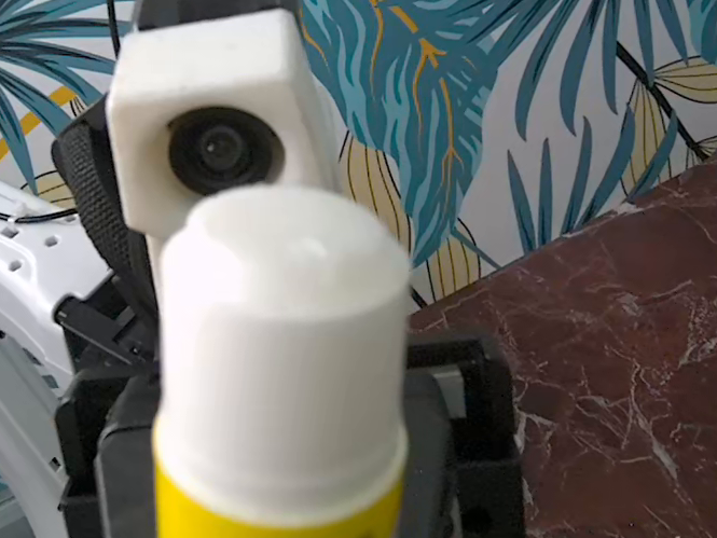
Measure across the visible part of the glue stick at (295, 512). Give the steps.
Actual size ≈ 2.2 cm
Edges: (156, 508), (396, 515)
Apparent size = √((396 − 156)² + (515 − 508)²) = 240 px
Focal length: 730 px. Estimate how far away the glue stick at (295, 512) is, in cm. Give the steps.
Distance = focal length × actual size ÷ apparent size = 730 × 2.2 ÷ 240 = 6.7 cm
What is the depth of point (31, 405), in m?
0.47
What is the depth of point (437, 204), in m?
0.84
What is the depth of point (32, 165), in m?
0.76
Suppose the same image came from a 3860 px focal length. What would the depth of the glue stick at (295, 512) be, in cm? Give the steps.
Distance = focal length × actual size ÷ apparent size = 3860 × 2.2 ÷ 240 = 35.4 cm
